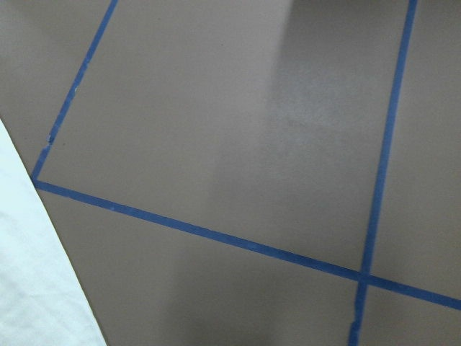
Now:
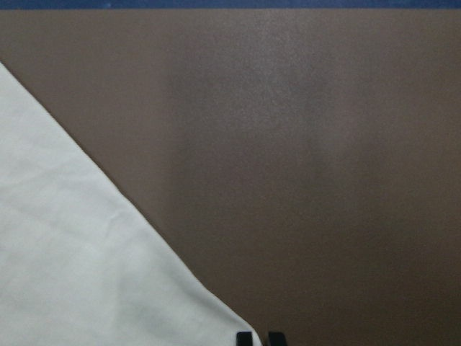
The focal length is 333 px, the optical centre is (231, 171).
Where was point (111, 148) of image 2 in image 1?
[93, 288]
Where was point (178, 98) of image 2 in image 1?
[132, 269]
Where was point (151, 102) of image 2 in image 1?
[119, 268]
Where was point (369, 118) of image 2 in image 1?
[218, 306]
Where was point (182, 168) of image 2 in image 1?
[124, 307]
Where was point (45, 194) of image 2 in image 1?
[57, 304]
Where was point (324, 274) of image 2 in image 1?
out of view
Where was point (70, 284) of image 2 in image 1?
out of view
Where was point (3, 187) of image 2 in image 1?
[39, 294]
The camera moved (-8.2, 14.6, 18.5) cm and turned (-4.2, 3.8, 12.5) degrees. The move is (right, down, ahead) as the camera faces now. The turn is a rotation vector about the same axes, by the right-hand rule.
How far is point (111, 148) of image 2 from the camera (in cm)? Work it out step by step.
In image 1: (93, 288)
Lens distortion: small
Without the rotation = (93, 288) rotated by (4.2, -3.8, -12.5) degrees = (97, 293)
Parallax in y = 293 - 148 = 145 px
Pixels from centre = 293 - 171 = 122 px
Depth = (focal length · move down - pixels from centre · move ahead) / parallax = (333 · 14.6 - 122 · 18.5) / 145 = (4861.8 - 2257) / 145 = 2604.8 / 145 = 18.0 cm
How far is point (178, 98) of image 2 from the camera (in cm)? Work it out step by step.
In image 1: (132, 269)
Lens distortion: small
Without the rotation = (132, 269) rotated by (4.2, -3.8, -12.5) degrees = (131, 266)
Parallax in y = 266 - 98 = 168 px
Pixels from centre = 266 - 171 = 95 px
Depth = (focal length · move down - pixels from centre · move ahead) / parallax = (333 · 14.6 - 95 · 18.5) / 168 = (4861.8 - 1757.5) / 168 = 3104.3 / 168 = 18.5 cm
